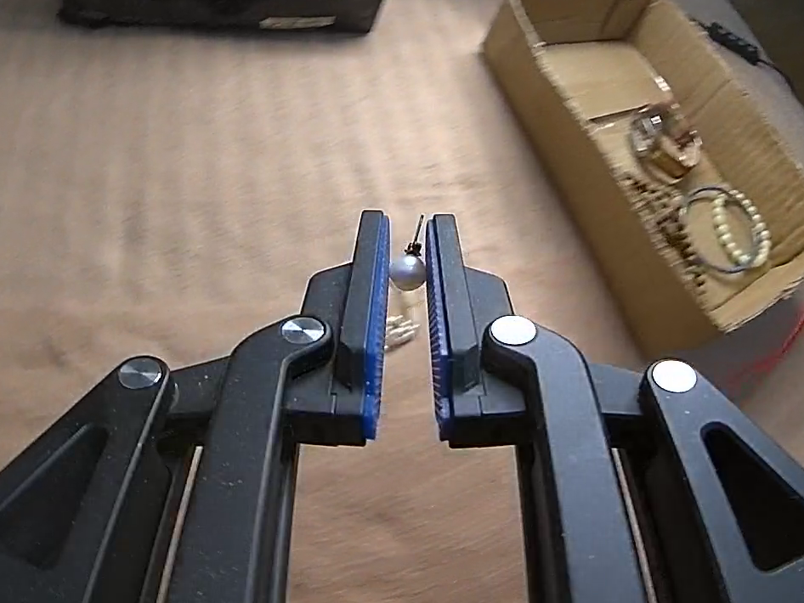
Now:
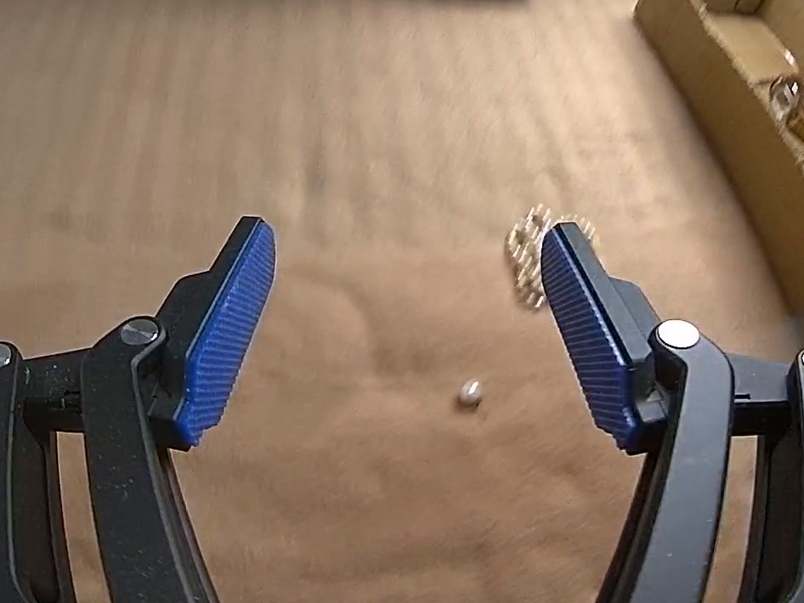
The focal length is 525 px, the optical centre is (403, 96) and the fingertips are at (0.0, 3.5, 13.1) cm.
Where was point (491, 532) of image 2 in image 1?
[307, 574]
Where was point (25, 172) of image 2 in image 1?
out of view
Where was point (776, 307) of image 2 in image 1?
[627, 352]
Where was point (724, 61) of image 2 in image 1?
[556, 100]
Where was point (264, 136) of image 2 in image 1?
[93, 190]
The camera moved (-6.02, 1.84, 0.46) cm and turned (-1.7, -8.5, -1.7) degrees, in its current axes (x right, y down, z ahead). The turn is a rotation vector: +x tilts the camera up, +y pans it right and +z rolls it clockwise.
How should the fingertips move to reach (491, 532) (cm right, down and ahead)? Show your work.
Same point in image 1: (307, 574)
Lens distortion: too large to triangulate
Depth by eye: about 15.9 cm
Right of the camera: about 3.6 cm
Down from the camera: about 18.2 cm
Offset = (right, down, depth) - fingertips = (3.6, 18.2, 15.9) - (0.0, 3.5, 13.1) = (3.6, 14.7, 2.8) cm
Between the fingers? no
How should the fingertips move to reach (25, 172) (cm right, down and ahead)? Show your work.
Same point in image 1: out of view, so can't triangulate
Depth by eye: about 22.0 cm
Right of the camera: about -19.8 cm
Down from the camera: about 4.0 cm
Offset = (right, down, depth) - fingertips = (-19.8, 4.0, 22.0) - (0.0, 3.5, 13.1) = (-19.8, 0.5, 8.9) cm
Between the fingers? no
